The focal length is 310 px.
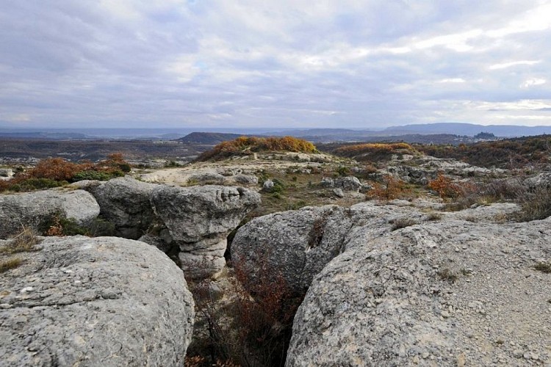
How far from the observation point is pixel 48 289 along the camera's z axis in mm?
5043

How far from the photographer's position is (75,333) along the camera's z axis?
4.29m

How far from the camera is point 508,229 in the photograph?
716 centimetres

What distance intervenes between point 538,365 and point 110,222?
15.3 metres

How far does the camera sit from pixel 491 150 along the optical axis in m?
54.7

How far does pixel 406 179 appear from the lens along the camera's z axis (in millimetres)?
34875

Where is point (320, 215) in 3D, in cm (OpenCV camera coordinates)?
(161, 114, 1097)

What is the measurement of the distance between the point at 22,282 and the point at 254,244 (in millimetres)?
6923

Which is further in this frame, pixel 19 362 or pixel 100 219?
pixel 100 219

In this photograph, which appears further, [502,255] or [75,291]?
[502,255]

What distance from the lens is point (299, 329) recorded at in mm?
5926

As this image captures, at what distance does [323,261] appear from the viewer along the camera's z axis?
9539 millimetres

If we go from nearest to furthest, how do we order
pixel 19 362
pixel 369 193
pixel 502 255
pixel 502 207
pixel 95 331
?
pixel 19 362 < pixel 95 331 < pixel 502 255 < pixel 502 207 < pixel 369 193

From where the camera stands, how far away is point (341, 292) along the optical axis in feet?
19.7

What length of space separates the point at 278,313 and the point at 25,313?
567 centimetres

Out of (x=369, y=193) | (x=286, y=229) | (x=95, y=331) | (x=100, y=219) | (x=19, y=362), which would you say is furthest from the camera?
(x=369, y=193)

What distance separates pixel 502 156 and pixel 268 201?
44.4m

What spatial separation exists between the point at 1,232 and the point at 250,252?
9.41 m

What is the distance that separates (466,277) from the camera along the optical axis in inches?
229

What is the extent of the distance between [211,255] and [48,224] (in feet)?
21.6

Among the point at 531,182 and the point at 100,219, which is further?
the point at 100,219

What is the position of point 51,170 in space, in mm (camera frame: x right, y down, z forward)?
(-16330, -935, 22375)

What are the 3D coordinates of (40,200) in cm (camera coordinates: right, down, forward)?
(-974, 71, 1273)
